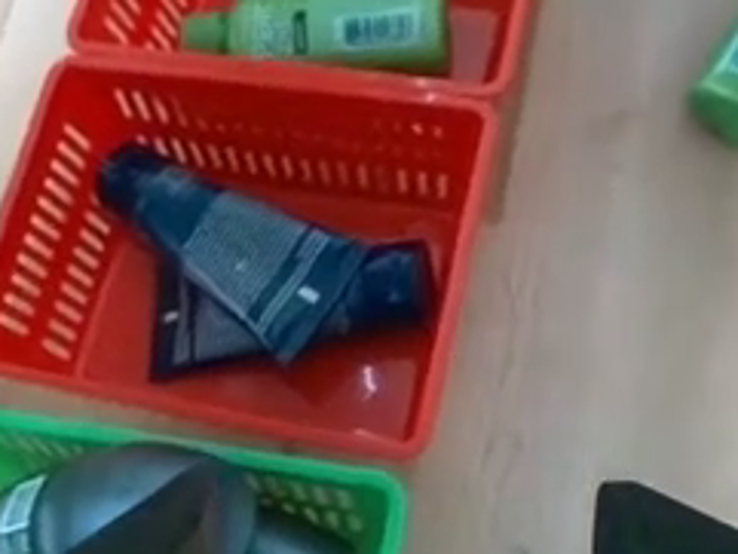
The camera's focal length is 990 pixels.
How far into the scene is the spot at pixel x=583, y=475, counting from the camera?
approximately 317 mm

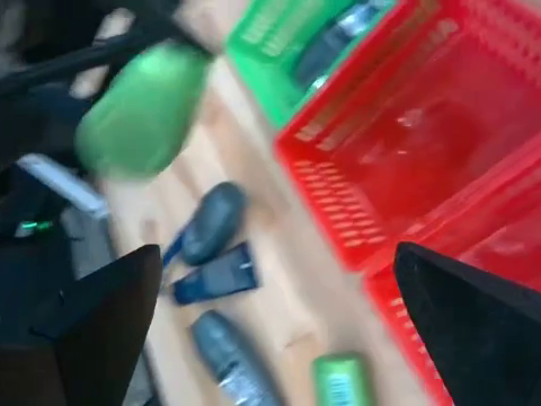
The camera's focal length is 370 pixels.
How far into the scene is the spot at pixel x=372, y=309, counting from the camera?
approximately 270 mm

